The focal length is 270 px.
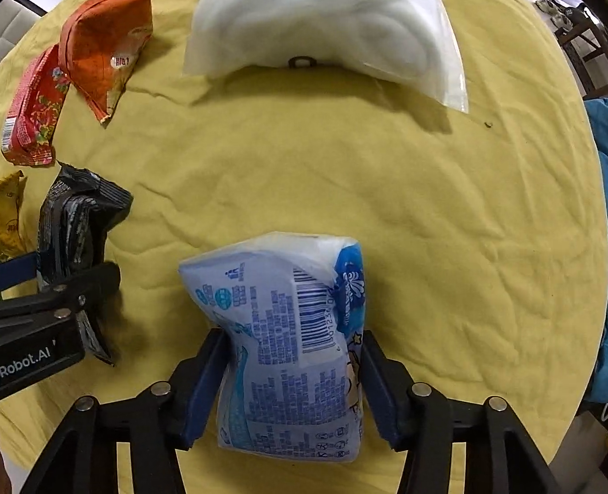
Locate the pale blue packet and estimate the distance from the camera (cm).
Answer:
(288, 354), 8.2 cm

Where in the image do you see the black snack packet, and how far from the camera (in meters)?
(74, 221), 0.104 meters

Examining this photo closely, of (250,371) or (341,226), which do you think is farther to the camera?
(341,226)

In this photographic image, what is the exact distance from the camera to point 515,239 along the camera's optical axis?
0.095 metres

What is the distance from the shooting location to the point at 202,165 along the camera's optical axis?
0.109 metres

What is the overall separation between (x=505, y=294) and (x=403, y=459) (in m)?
0.105

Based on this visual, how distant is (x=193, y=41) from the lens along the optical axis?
0.082 metres

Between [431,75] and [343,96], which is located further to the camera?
[343,96]

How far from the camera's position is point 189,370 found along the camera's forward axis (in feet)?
0.255

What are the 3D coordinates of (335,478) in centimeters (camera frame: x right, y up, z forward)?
(2.2, -13.7, 11.8)

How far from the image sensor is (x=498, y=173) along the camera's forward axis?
0.093 meters

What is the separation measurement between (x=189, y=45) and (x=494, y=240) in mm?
151

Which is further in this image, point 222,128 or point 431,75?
point 222,128

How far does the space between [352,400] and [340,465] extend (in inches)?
2.81

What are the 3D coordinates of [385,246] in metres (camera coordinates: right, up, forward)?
(0.032, 0.000, 0.102)

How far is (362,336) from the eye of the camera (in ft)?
0.328

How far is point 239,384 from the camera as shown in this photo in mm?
86

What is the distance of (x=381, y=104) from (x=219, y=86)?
0.234 ft

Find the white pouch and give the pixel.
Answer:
(323,21)

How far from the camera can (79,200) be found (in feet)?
0.341
